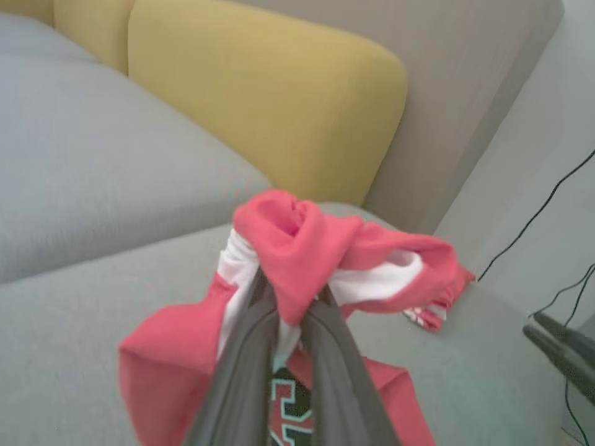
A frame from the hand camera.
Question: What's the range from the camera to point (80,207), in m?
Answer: 0.478m

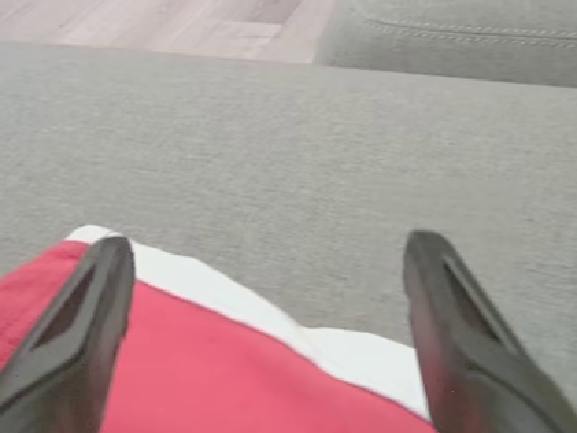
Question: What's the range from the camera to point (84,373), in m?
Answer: 0.081m

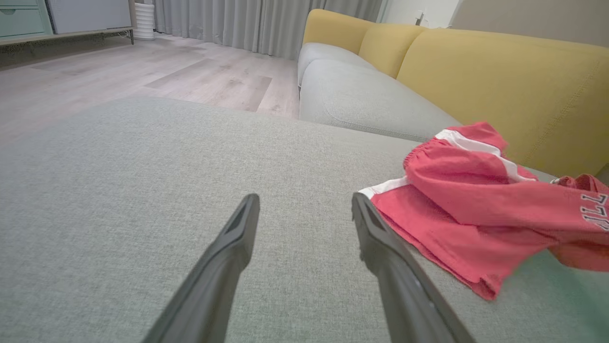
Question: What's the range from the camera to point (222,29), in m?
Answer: 3.237m

